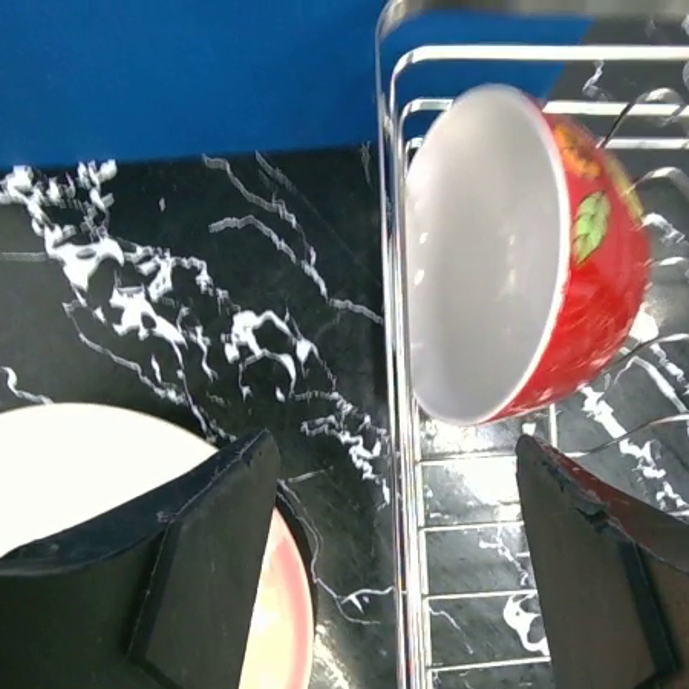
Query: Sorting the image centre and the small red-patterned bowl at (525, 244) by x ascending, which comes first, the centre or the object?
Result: the centre
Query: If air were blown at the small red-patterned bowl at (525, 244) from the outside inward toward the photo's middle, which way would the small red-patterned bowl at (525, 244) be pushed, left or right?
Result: left
